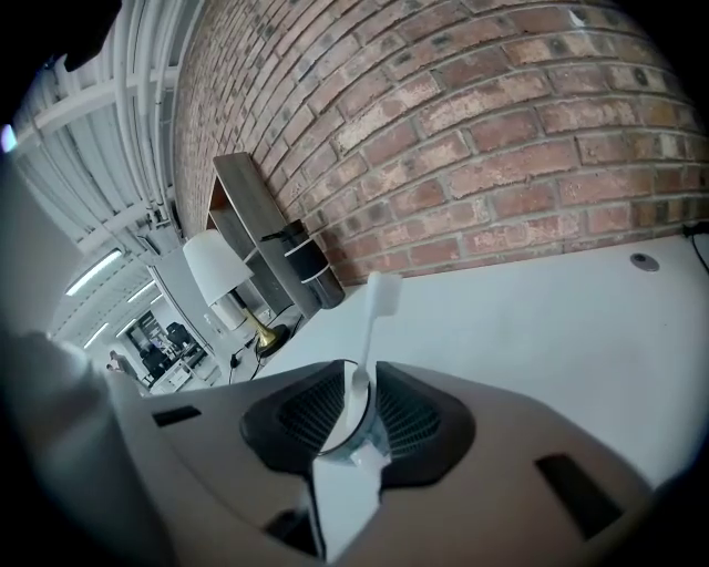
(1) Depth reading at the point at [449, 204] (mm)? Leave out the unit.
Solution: 267
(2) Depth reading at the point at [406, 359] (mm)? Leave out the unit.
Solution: 218
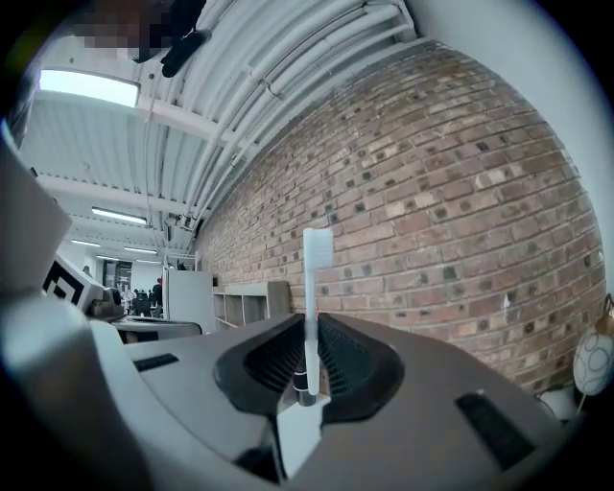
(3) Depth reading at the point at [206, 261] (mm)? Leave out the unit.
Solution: 1963
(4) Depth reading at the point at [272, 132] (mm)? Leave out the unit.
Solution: 1062
